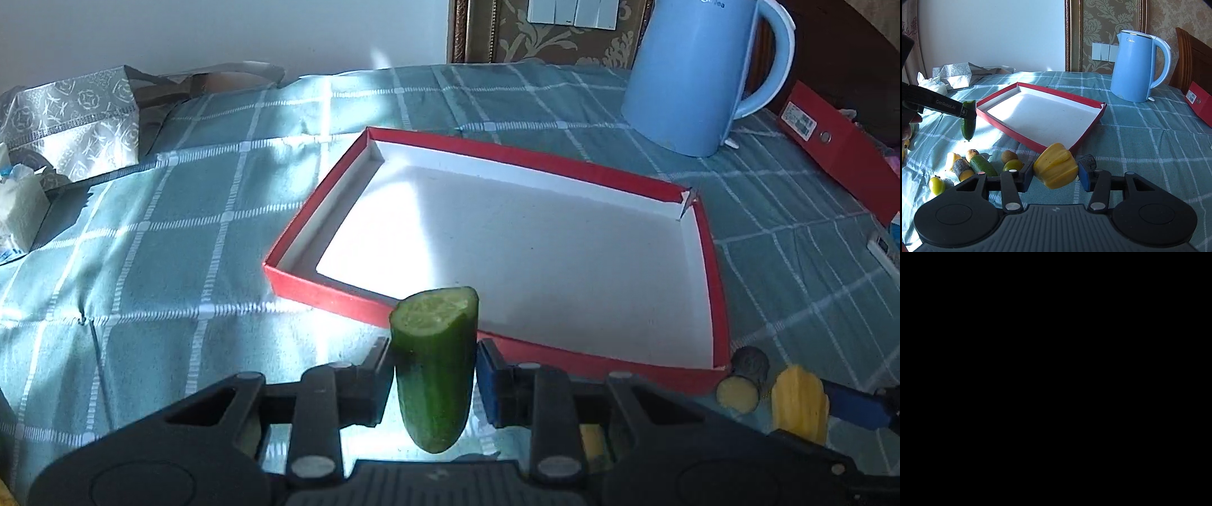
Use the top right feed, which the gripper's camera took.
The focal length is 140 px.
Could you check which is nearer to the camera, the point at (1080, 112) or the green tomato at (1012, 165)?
The green tomato at (1012, 165)
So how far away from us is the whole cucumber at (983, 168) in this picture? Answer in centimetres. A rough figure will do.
22 cm
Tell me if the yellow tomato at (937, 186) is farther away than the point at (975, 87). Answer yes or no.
No
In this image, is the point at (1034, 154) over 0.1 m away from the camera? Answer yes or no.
Yes
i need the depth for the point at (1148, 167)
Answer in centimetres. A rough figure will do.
24 cm
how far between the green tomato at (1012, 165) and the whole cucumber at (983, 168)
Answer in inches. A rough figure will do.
2 in
